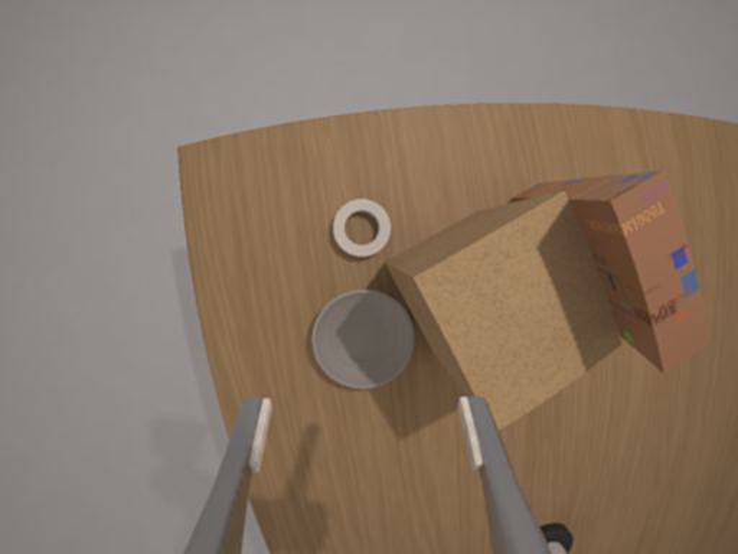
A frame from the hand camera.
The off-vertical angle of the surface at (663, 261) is 76°.
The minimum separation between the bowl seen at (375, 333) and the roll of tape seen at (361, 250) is 3.1 cm.
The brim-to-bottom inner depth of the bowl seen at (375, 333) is 2.2 cm.
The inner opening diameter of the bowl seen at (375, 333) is 8.8 cm.
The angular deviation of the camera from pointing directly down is 6°.
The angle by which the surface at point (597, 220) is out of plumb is 14°.
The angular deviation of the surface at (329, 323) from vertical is 44°.
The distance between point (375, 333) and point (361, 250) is 8.2 cm.
